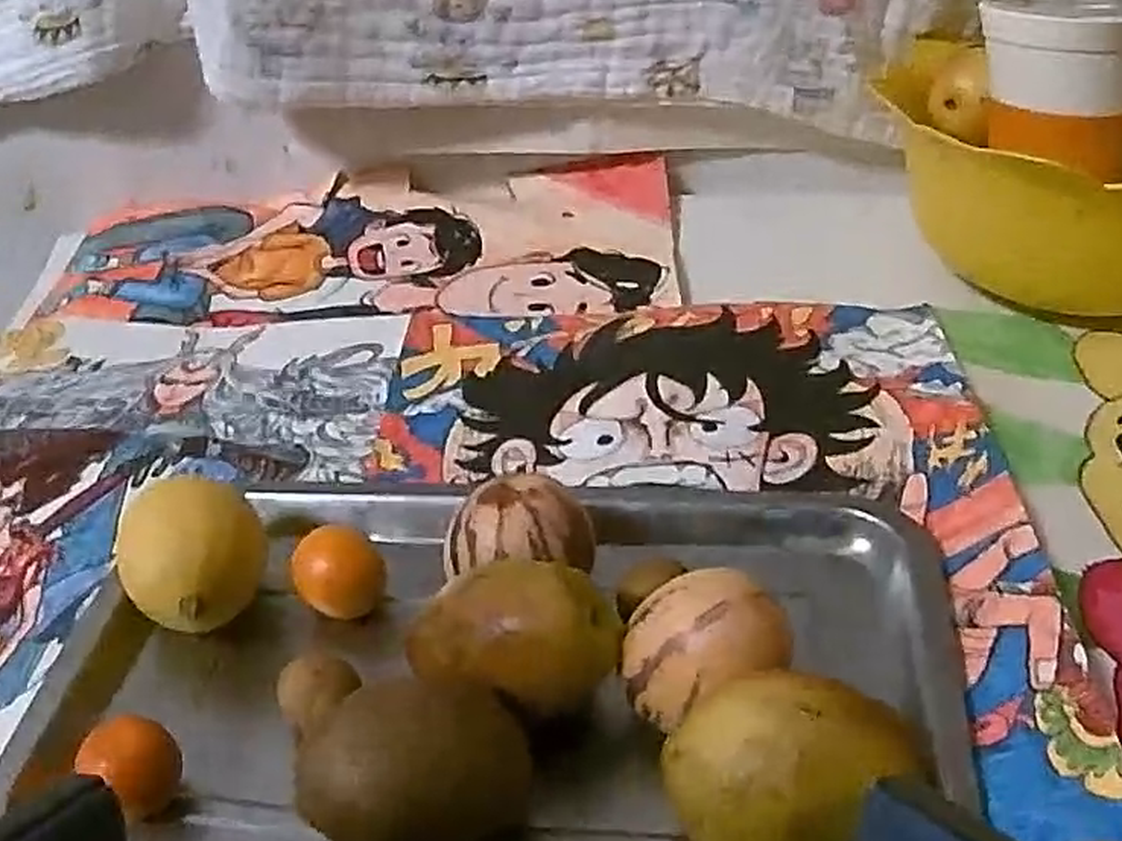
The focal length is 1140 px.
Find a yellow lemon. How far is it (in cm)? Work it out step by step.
Pixel: (189, 554)
Edges: (177, 631), (203, 476)
Apparent span = sqrt((203 - 177)^2 + (631 - 476)^2) = 157 px
Physical span ≈ 5.6 cm
Distance = focal length * physical span / apparent span = 1140 * 5.6 / 157 = 40.7 cm
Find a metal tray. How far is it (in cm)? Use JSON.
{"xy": [926, 653], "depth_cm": 34.9}
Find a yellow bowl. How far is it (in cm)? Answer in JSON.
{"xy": [1061, 224], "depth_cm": 46.6}
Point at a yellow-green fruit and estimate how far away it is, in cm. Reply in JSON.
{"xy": [789, 764], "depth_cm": 27.9}
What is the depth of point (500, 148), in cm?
65.4
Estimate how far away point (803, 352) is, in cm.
51.8
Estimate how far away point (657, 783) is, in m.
0.334
